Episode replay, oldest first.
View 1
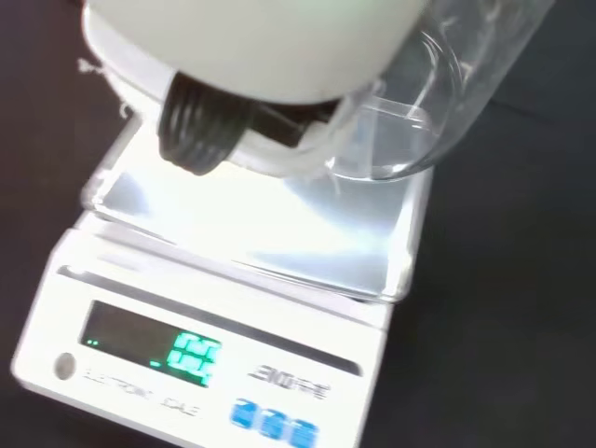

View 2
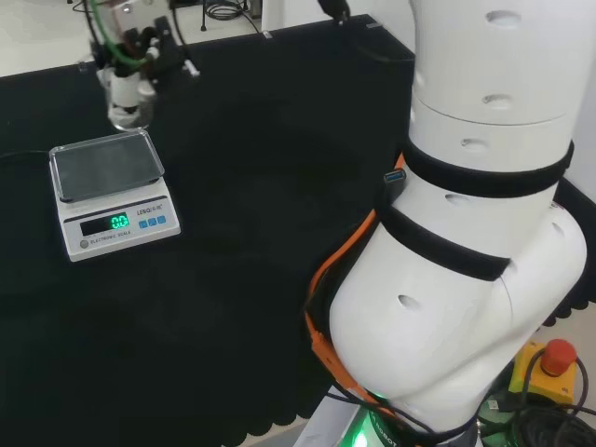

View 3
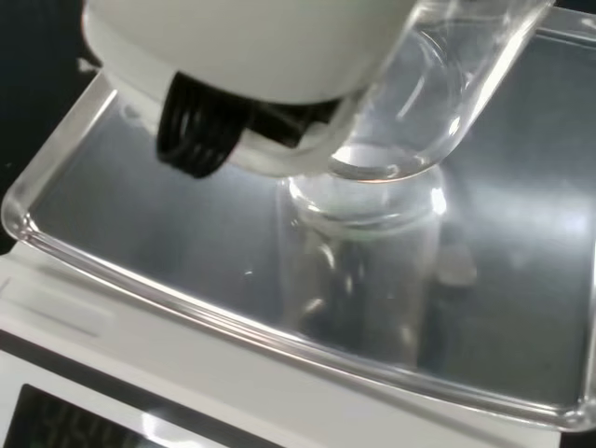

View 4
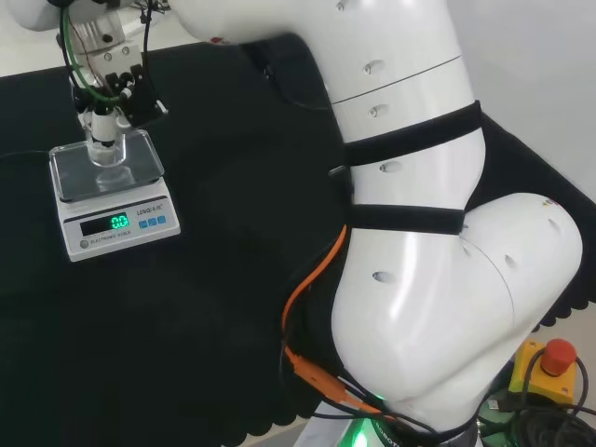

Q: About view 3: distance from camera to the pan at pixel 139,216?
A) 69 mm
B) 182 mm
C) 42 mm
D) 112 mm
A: B) 182 mm
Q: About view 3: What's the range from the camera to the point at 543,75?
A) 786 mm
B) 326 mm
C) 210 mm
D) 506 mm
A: C) 210 mm
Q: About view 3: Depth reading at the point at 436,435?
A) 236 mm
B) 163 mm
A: B) 163 mm
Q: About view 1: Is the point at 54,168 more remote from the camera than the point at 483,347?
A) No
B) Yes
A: B) Yes
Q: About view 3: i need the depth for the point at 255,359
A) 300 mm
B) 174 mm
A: B) 174 mm
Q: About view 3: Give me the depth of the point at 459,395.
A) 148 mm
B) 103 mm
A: A) 148 mm
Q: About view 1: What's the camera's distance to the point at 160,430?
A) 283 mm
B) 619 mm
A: A) 283 mm
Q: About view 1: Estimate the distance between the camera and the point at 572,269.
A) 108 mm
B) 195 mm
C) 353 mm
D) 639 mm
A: C) 353 mm
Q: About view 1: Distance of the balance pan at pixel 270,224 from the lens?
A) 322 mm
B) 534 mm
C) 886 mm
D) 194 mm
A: A) 322 mm
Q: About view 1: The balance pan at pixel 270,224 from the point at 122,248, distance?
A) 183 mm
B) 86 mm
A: B) 86 mm
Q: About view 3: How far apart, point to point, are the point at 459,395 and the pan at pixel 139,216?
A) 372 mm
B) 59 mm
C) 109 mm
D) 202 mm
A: C) 109 mm
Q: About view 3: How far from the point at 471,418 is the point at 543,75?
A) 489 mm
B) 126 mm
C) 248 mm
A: B) 126 mm
